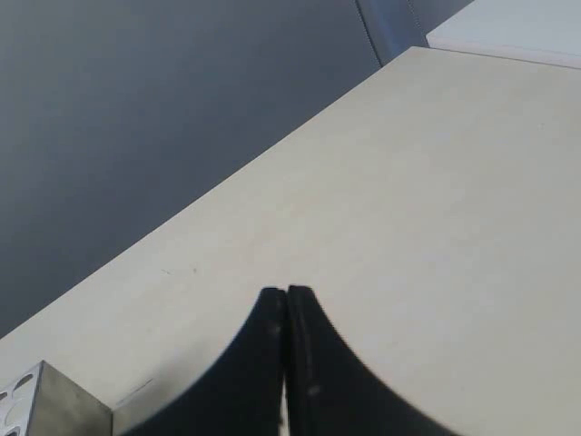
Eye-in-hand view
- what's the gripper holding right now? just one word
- nothing
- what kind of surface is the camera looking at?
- a plain, pale cream flat surface
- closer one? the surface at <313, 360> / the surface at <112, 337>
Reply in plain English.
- Going with the surface at <313, 360>.
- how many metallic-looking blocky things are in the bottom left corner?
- there's one, partly cut off by the edge of the photo.
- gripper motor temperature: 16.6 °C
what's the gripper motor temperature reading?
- 16.6 °c
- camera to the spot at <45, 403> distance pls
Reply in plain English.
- It's roughly 13.8 inches from the lens.
